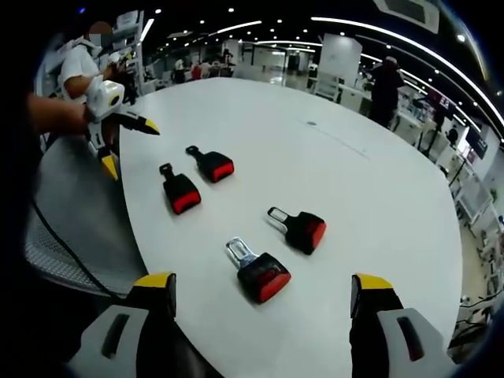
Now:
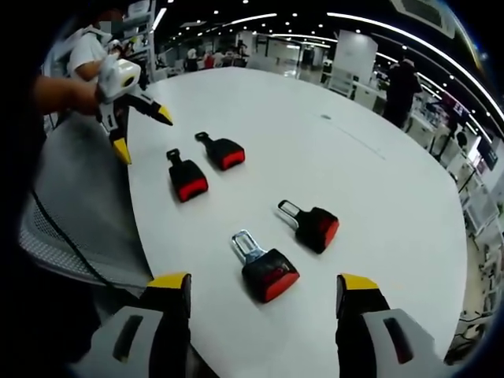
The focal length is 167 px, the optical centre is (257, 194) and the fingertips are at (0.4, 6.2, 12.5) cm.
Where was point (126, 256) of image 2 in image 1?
[129, 270]
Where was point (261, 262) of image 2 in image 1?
[254, 266]
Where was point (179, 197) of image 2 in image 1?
[173, 210]
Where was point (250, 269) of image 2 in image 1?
[244, 272]
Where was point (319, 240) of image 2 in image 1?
[307, 242]
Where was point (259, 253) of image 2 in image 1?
[252, 257]
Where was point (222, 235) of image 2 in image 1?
[216, 243]
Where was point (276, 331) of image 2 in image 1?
[273, 330]
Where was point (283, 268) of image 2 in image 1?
[275, 269]
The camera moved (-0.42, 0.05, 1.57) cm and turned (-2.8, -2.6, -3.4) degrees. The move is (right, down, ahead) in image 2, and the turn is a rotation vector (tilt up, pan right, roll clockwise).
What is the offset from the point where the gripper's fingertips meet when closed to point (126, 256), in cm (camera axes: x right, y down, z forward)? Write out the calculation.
Match in image 1: (129, 270)
Lens distortion: too large to triangulate
Depth ≈ 16.4 cm
Right of the camera ≈ -17.9 cm
Down from the camera ≈ 8.4 cm
From the fingertips = (right, down, depth) − fingertips = (-17.9, 8.4, 16.4) − (0.4, 6.2, 12.5) = (-18.3, 2.2, 3.9) cm
Between the fingers? no
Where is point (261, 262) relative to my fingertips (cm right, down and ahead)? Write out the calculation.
Match in image 1: (254, 266)
Lens distortion: small
Corrected for the turn = (254, 266) rotated by (2.8, 2.6, 3.4) degrees = (258, 256)
Shift in y = 256 − 262 = -6 px, too small to triangulate
Depth ≈ 16.7 cm
Right of the camera ≈ 0.4 cm
Down from the camera ≈ 7.2 cm
From the fingertips = (right, down, depth) − fingertips = (0.4, 7.2, 16.7) − (0.4, 6.2, 12.5) = (0.0, 1.0, 4.2) cm
Between the fingers? no
